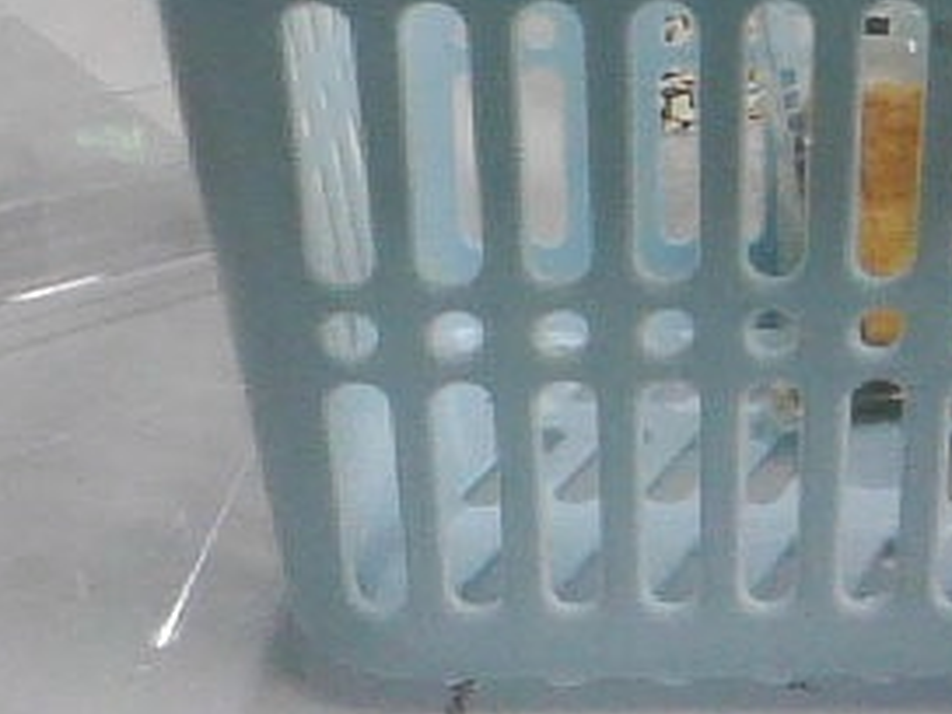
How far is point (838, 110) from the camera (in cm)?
29.0
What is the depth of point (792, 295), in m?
0.307
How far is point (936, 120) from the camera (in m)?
0.290
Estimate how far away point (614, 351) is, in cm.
31.2
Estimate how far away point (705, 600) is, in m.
0.338
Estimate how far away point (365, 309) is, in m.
0.306
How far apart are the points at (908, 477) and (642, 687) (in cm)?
8.0
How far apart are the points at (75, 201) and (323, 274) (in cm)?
32.1
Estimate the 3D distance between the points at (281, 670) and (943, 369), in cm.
16.0
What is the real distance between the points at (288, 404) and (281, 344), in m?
0.013
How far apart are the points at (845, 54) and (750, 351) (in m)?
0.059
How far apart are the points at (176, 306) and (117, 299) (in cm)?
2.0
